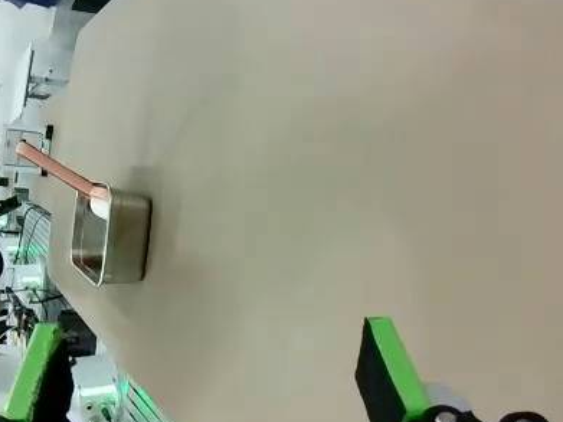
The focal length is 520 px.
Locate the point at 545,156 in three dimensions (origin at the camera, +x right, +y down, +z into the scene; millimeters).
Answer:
(126, -25, 228)

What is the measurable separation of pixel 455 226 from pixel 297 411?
7.12 inches

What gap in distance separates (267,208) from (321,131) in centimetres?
8.3

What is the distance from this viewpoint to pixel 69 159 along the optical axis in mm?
1046

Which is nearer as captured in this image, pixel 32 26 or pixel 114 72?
pixel 114 72

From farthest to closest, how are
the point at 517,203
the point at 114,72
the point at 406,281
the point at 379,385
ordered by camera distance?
the point at 114,72 → the point at 406,281 → the point at 517,203 → the point at 379,385

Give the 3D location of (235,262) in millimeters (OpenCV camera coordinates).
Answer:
(-39, 45, 448)

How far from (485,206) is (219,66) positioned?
33.5 centimetres

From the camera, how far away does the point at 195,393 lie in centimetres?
48.5

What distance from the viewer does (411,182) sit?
298mm

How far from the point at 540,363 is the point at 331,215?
17.5cm

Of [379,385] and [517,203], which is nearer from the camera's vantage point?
[379,385]

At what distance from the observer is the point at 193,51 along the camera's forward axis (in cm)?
56.3

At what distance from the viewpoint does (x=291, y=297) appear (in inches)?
14.93

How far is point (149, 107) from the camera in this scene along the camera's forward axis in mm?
661

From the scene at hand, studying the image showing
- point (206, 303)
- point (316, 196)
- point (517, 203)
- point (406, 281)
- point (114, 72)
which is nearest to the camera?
point (517, 203)

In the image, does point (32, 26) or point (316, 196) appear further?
point (32, 26)

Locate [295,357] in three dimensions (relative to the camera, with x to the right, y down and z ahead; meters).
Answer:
(0.012, 0.106, 0.368)

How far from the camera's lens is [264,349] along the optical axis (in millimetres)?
399

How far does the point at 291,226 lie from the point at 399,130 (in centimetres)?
11.9

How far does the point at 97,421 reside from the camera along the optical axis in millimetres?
1006

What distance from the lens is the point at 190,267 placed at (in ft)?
1.69

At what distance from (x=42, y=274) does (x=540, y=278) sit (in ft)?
7.33
